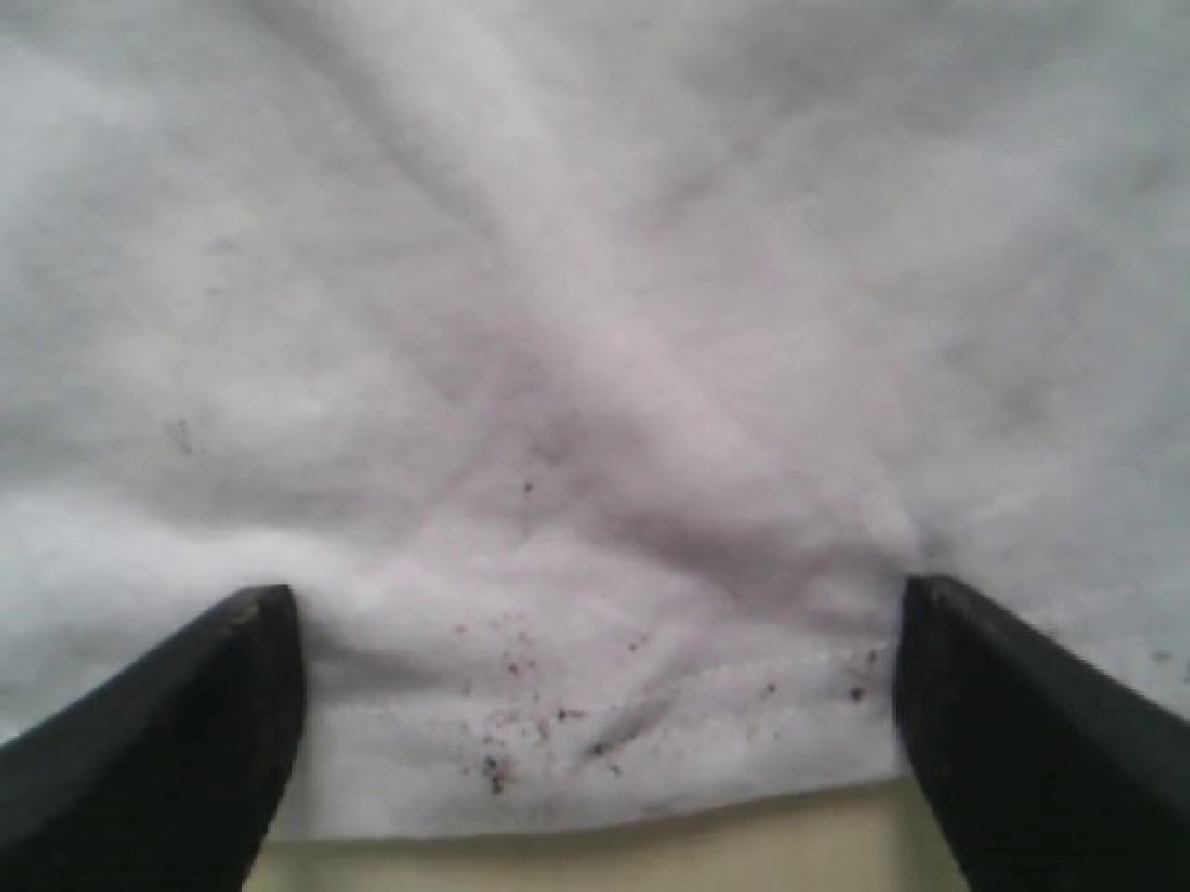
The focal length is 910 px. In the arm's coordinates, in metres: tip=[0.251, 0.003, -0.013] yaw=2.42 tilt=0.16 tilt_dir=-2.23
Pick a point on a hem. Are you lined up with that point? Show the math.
Hem: pixel (614, 746)
Where the gripper would land: (604, 647)
Offset right in the picture ≈ 0.002 m
Offset up in the picture ≈ -0.013 m
Picture right, in the arm's axes = (cos(yaw), sin(yaw)) = (cos(2.42), sin(2.42)) = (-0.751, 0.661)
Picture up, in the arm's axes = (-sin(yaw), cos(yaw)) = (-0.661, -0.751)
Move = offset right * picture right + offset up * picture up = 0.002 * (-0.751, 0.661) + (-0.013) * (-0.661, -0.751) = (0.007, 0.011) m
Goal = tip + move = (0.251, 0.003) + (0.007, 0.011) = (0.258, 0.014) m
Length of the move = sqrt(0.007^2 + 0.011^2) = 0.013 m
Lined up (within 0.02 m)? 0.013 < 0.02, so yes
